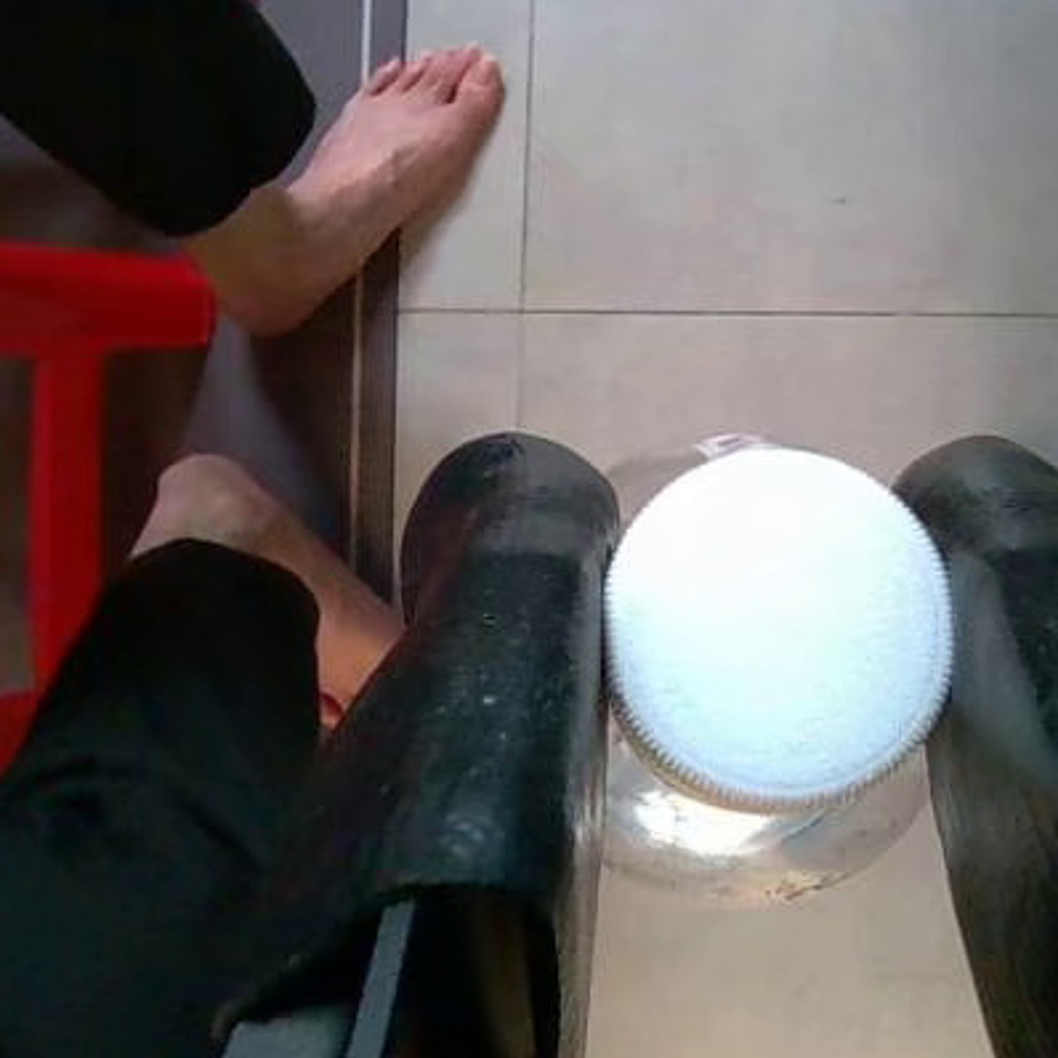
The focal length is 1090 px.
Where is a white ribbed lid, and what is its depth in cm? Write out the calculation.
Position in the image: (777, 604)
Opposite edges: (778, 450), (778, 809)
Size in the image = 809 − 450 = 359 px
Actual size ≈ 2.8 cm
Depth = focal length × actual size / size in the image = 1090 × 2.8 / 359 = 8.5 cm
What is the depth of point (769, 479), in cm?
8.7
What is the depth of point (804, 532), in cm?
8.3
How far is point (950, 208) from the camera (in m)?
0.644
